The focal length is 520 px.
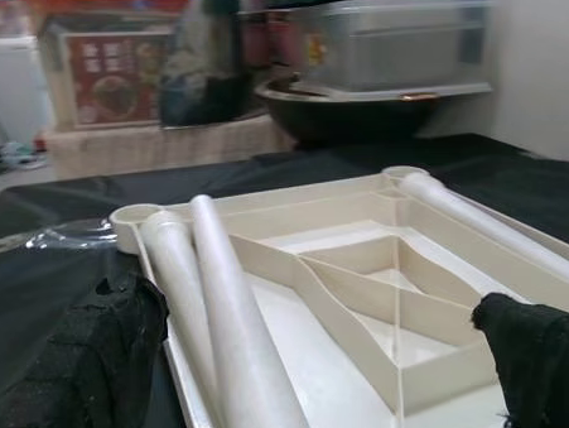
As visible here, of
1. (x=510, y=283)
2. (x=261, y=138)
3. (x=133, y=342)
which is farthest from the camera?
(x=261, y=138)

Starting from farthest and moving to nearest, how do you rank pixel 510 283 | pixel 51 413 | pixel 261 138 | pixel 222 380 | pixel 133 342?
pixel 261 138
pixel 510 283
pixel 222 380
pixel 133 342
pixel 51 413

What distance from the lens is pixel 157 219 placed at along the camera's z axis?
51.9 cm

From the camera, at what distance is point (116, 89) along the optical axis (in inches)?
44.95

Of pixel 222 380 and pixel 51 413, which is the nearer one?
pixel 51 413

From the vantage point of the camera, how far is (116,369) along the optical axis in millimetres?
81

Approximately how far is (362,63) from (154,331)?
82.3 cm

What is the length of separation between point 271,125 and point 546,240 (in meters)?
0.816

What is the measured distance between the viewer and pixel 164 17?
43.92 inches

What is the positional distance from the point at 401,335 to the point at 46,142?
38.10 inches

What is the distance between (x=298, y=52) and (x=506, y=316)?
3.285 feet

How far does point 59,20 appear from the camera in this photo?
107.6 centimetres

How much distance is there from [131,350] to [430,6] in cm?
87.2

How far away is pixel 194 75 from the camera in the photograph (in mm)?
1169

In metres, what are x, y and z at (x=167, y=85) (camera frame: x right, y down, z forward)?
(-0.259, -0.284, 1.148)

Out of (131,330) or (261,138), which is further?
(261,138)

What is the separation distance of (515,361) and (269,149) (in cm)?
113.7

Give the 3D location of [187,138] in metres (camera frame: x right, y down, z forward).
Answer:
(-0.220, -0.171, 1.172)

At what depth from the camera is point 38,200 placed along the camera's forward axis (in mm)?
726

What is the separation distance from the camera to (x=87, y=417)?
0.069m

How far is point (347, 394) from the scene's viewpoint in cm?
31.9

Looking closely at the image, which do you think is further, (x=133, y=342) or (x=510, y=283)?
(x=510, y=283)

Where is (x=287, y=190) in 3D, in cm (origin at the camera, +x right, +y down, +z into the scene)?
(0.3, -2.9, 62.6)
